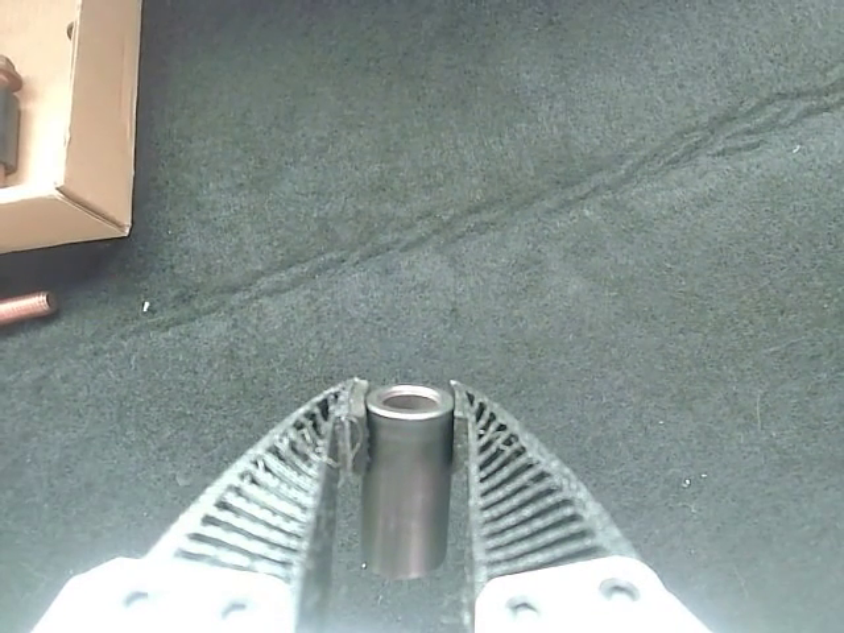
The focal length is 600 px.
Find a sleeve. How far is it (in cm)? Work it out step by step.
Pixel: (408, 487)
Edges: (401, 578), (413, 385)
Apparent span = √((413 - 401)² + (578 - 385)²) = 193 px
True span ≈ 4.0 cm
Distance = focal length · true span / apparent span = 600 · 4.0 / 193 = 12.4 cm
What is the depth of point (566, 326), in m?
0.208
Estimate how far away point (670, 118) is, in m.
0.218
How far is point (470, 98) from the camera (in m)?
0.238
